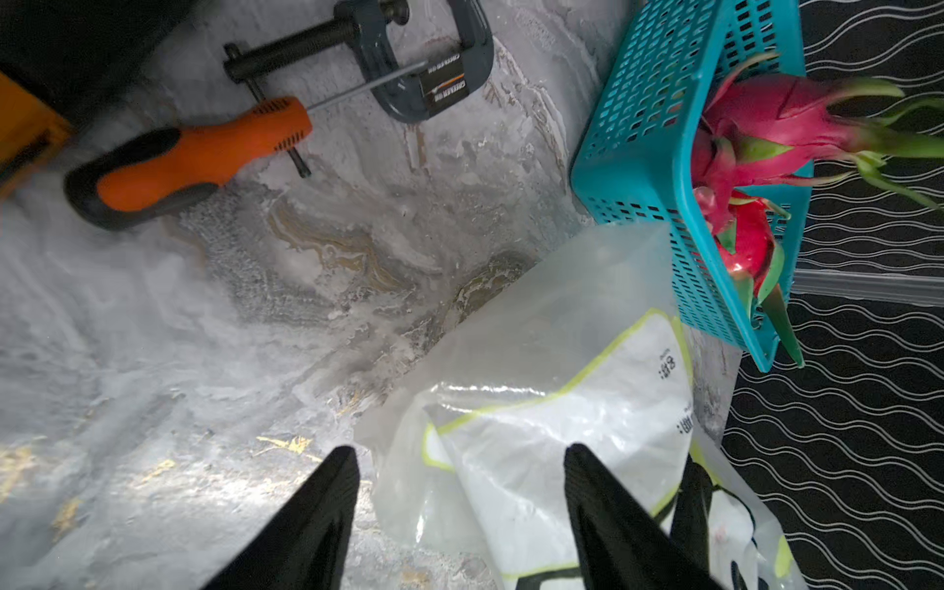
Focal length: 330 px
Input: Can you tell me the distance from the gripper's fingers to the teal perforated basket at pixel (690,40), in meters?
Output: 0.282 meters
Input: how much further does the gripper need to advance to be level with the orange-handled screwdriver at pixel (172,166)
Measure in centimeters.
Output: 5.9 centimeters
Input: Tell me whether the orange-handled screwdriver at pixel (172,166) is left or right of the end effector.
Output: left
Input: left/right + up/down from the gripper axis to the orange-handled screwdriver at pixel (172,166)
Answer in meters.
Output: 0.104 meters left / 0.068 meters up
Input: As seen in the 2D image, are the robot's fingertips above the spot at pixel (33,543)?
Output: yes
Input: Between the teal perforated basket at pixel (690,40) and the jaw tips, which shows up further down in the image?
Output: the jaw tips
